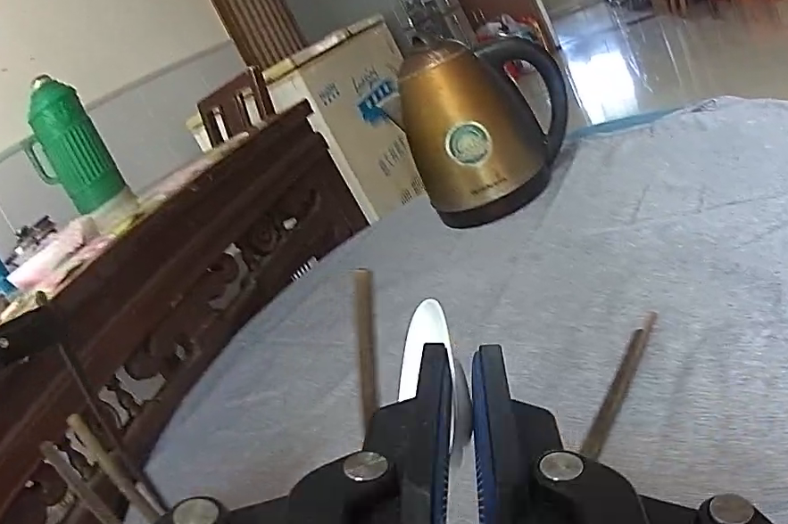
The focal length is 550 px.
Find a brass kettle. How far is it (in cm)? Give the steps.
Location: (481, 151)
Endpoints: (446, 41), (529, 200)
Apparent size = sqrt((529 - 446)^2 + (200 - 41)^2) = 179 px
Real size: about 22.1 cm
Depth = focal length * real size / apparent size = 550 * 22.1 / 179 = 67.9 cm
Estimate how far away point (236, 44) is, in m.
2.564
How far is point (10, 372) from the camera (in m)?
0.416
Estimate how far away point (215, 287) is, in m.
0.745
